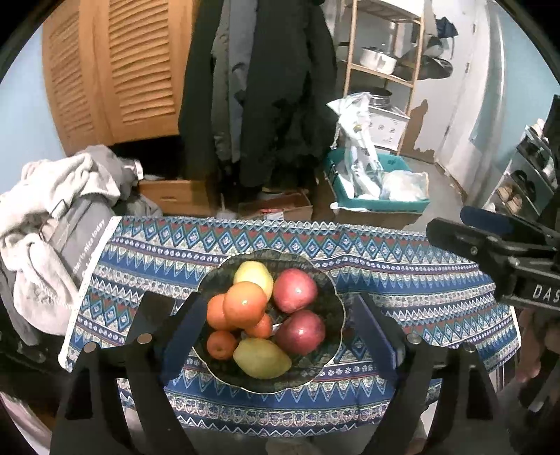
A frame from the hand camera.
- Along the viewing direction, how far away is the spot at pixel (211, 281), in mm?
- approximately 348 mm
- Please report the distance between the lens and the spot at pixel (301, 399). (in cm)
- approximately 25.4 cm
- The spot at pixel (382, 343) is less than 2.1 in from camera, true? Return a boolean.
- false
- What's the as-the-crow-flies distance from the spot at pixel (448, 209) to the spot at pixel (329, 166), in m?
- approximately 1.171 m
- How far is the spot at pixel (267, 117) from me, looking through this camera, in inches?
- approximately 18.8 in
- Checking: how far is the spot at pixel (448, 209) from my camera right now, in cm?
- approximately 118.3 cm
